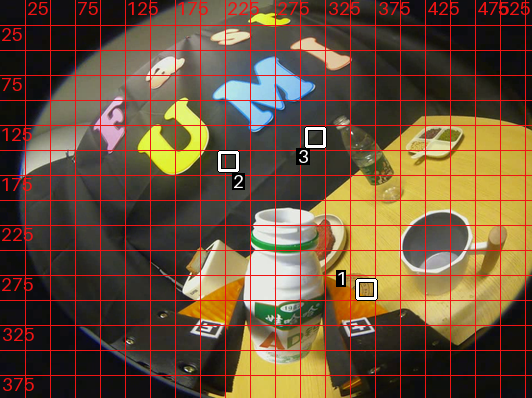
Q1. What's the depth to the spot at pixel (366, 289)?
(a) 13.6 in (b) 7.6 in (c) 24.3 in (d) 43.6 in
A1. b

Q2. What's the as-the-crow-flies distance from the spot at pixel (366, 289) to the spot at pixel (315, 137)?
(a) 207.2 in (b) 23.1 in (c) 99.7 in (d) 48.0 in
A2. b

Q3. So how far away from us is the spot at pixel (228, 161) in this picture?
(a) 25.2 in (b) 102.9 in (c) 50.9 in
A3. a

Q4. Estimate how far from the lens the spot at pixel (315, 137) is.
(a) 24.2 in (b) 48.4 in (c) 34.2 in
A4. a

